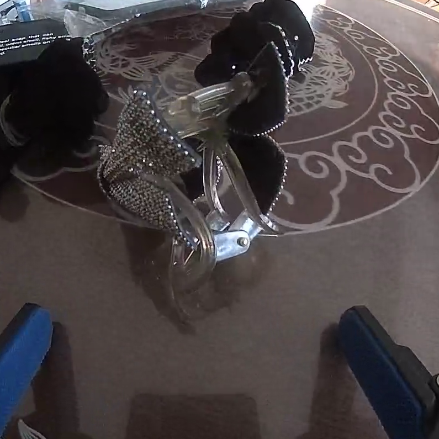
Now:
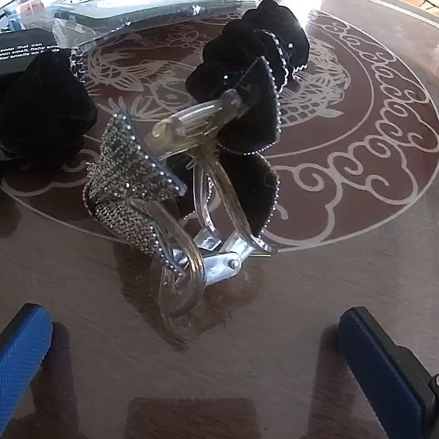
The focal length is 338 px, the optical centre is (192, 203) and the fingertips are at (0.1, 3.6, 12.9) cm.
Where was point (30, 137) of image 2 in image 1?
[42, 122]
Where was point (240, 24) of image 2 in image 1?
[247, 16]
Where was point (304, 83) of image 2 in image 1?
[309, 75]
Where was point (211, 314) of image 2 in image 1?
[218, 296]
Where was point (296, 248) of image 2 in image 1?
[301, 232]
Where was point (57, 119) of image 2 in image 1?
[70, 104]
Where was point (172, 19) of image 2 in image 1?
[180, 12]
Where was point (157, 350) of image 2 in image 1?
[162, 339]
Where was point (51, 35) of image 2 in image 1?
[62, 25]
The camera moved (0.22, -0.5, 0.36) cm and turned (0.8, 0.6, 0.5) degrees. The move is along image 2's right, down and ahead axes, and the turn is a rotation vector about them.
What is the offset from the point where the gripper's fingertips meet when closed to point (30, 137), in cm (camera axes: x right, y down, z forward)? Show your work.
In image 1: (42, 122)
Lens distortion: too large to triangulate
Estimated depth: about 13.9 cm
Right of the camera: about -7.4 cm
Down from the camera: about -3.0 cm
Offset = (right, down, depth) - fingertips = (-7.4, -3.0, 13.9) - (0.1, 3.6, 12.9) = (-7.5, -6.6, 1.0) cm
Would the fingertips close on that exact spot? no
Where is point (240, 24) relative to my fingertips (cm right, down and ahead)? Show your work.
In image 1: (247, 16)
Lens distortion: too large to triangulate
Estimated depth: about 17.4 cm
Right of the camera: about 2.8 cm
Down from the camera: about -10.4 cm
Offset = (right, down, depth) - fingertips = (2.8, -10.4, 17.4) - (0.1, 3.6, 12.9) = (2.7, -14.0, 4.5) cm
Would the fingertips close on that exact spot? no
